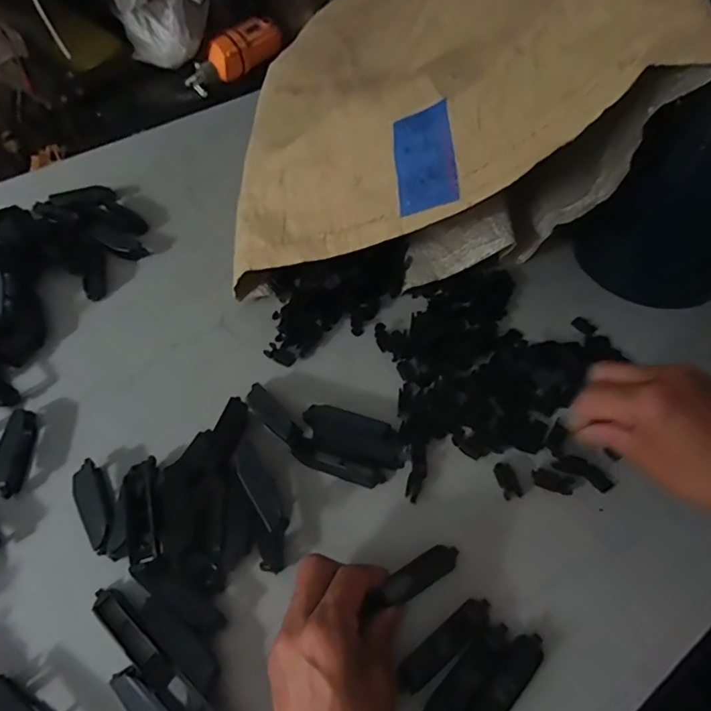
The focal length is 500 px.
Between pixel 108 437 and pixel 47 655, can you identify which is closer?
pixel 47 655

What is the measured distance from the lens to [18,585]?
0.352 metres

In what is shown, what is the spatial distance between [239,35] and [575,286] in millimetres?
1599

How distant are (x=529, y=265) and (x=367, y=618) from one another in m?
0.373

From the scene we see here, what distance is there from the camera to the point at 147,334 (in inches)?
18.64

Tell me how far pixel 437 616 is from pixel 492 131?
1.169 ft

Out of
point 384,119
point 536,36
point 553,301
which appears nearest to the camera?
point 536,36

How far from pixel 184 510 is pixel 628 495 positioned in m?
0.327

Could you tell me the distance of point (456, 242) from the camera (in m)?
0.492

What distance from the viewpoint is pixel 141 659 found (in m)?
0.311

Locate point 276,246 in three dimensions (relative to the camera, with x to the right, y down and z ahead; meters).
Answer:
(-0.072, -0.099, 0.459)

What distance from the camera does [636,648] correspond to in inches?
12.73

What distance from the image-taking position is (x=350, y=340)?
0.470 m

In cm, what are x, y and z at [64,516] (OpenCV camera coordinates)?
(-21.9, 12.2, 37.6)

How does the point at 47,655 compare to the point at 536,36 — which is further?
the point at 536,36

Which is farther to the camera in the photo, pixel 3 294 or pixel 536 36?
pixel 3 294

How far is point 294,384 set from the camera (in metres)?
0.443

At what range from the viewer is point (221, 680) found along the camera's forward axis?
31.1 cm

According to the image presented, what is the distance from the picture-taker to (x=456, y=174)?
0.409 metres

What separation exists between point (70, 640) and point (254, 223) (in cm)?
36.7

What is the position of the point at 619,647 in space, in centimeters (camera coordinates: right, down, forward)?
(16.9, 18.7, 32.4)

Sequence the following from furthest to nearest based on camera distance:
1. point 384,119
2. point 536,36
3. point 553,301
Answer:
point 553,301 > point 384,119 > point 536,36

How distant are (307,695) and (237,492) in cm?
15.2
